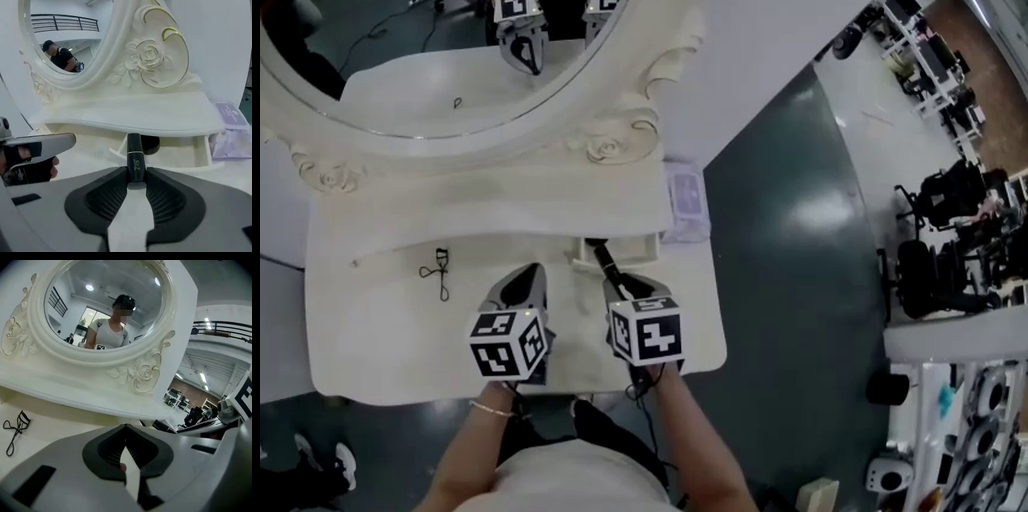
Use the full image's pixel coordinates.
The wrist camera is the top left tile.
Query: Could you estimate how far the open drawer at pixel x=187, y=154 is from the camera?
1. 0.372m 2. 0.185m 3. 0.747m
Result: 2.
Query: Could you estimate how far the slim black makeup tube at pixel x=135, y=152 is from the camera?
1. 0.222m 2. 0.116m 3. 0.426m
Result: 2.
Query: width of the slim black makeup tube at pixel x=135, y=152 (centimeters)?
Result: 2.0cm.
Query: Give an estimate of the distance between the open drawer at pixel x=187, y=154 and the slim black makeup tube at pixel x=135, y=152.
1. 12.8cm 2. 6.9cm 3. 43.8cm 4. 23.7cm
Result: 1.
